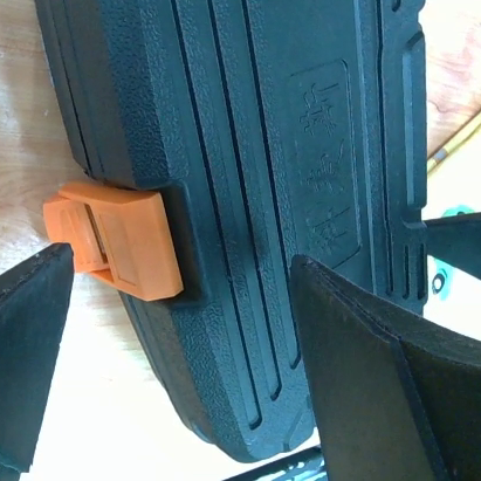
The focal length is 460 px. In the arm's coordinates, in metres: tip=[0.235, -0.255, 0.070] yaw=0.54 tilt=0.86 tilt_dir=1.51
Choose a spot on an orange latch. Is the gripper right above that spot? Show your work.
Orange latch: at (116, 228)
Spot straight below the gripper: (179, 261)
Gap right in the image ≈ -0.019 m
Gap up in the image ≈ 0.011 m
Image right, in the arm's axes = (cos(yaw), sin(yaw)) = (cos(0.54), sin(0.54)) = (0.858, 0.514)
Image up, in the arm's axes = (-sin(yaw), cos(yaw)) = (-0.514, 0.858)
Move = gap right · image right + gap up · image up = -0.019 · (0.858, 0.514) + 0.011 · (-0.514, 0.858) = (-0.022, 0.000) m
New position = tip + move = (0.235, -0.255) + (-0.022, 0.000) = (0.213, -0.255) m
Length of the move = √((-0.022)² + 0.000²) = 0.022 m
Lined up (within 0.02 m)? 0.022 ≥ 0.02, so no
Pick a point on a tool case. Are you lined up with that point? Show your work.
Tool case: at (235, 60)
Spot straight below the gripper: (179, 261)
Gap right in the image ≈ 0.012 m
Gap up in the image ≈ 0.064 m
Image right, in the arm's axes = (cos(yaw), sin(yaw)) = (cos(0.54), sin(0.54)) = (0.858, 0.514)
Image up, in the arm's axes = (-sin(yaw), cos(yaw)) = (-0.514, 0.858)
Move = gap right · image right + gap up · image up = 0.012 · (0.858, 0.514) + 0.064 · (-0.514, 0.858) = (-0.023, 0.061) m
New position = tip + move = (0.235, -0.255) + (-0.023, 0.061) = (0.212, -0.194) m
Length of the move = √((-0.023)² + 0.061²) = 0.065 m
Lined up (within 0.02 m)? 0.065 ≥ 0.02, so no
